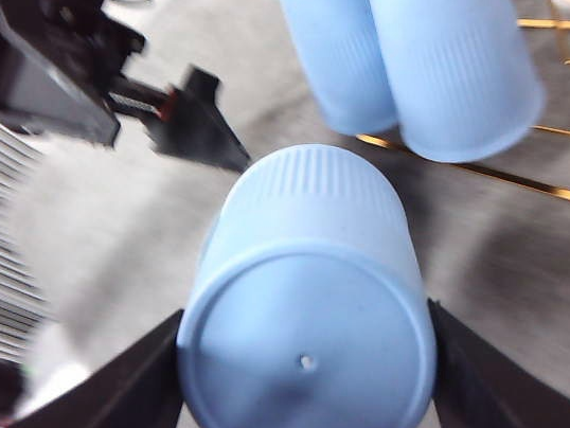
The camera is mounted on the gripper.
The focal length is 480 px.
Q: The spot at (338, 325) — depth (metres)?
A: About 0.095 metres.
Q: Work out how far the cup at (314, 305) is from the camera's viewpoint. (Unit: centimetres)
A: About 9.4 centimetres.
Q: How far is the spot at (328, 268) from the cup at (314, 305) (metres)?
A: About 0.008 metres.
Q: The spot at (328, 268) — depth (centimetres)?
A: About 9.1 centimetres.
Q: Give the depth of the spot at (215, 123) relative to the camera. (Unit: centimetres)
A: About 33.2 centimetres.
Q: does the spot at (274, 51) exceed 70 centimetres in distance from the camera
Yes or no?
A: No.
